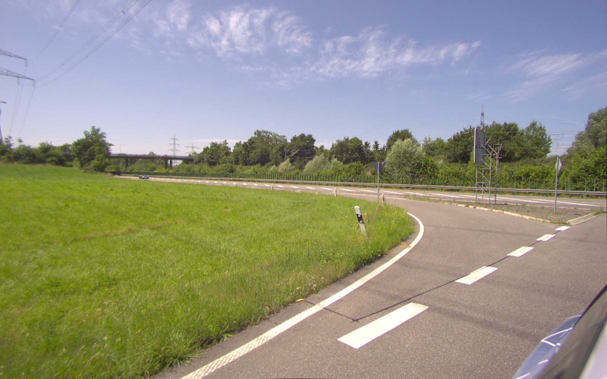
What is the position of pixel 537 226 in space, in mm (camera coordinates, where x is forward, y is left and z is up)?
(11717, -8898, -1480)

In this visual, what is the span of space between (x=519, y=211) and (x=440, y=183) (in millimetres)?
25899

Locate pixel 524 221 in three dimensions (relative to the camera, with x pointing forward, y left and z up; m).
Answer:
(13.33, -9.57, -1.46)

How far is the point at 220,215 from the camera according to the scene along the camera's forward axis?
48.0 feet

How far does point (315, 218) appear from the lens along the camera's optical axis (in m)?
14.8

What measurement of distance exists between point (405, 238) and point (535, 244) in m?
3.24

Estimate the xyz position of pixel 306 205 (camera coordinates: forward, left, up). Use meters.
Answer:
(22.56, -0.48, -1.35)

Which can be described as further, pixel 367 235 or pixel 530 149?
pixel 530 149

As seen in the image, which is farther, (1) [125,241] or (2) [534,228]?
(2) [534,228]

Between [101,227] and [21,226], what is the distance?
337 centimetres

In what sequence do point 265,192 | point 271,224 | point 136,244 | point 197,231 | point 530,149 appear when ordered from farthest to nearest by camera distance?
point 530,149, point 265,192, point 271,224, point 197,231, point 136,244

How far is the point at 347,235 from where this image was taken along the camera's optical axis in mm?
8974

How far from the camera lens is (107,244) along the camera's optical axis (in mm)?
8546

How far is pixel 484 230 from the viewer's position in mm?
10957

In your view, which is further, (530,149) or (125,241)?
(530,149)

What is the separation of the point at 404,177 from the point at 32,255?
151 ft

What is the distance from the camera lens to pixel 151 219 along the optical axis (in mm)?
12806

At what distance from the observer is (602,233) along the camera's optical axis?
1030cm

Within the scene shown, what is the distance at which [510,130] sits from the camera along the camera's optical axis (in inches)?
2589

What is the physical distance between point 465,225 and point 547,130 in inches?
2915

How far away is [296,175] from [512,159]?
44848 millimetres

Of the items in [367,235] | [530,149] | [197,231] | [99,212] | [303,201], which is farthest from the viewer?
[530,149]

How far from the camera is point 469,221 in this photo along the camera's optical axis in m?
13.5
